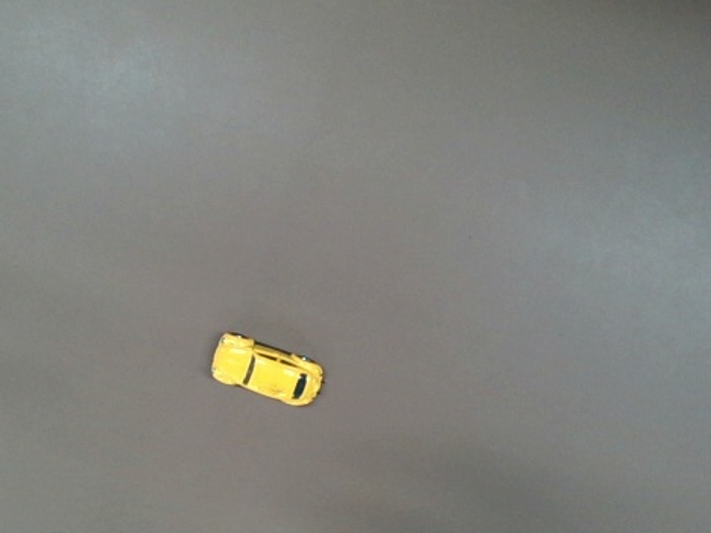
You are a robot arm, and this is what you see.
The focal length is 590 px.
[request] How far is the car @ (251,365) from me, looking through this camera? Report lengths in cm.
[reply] 54.9 centimeters
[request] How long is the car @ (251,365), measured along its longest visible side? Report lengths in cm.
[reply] 10.7 centimeters
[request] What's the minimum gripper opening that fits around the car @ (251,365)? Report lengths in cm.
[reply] 4.6 centimeters
